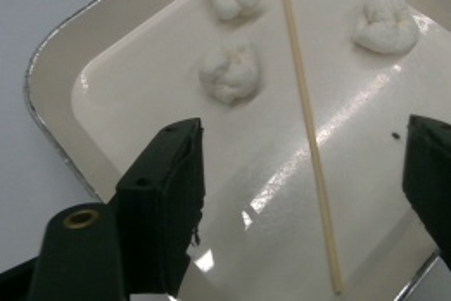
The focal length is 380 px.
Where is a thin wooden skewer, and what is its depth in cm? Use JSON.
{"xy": [334, 262], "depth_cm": 12.0}
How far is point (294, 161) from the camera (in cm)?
13.5
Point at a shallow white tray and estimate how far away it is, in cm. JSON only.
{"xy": [111, 75], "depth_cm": 15.4}
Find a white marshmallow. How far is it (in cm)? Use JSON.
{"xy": [386, 32], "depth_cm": 14.4}
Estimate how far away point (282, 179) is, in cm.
13.3
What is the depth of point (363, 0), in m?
0.165
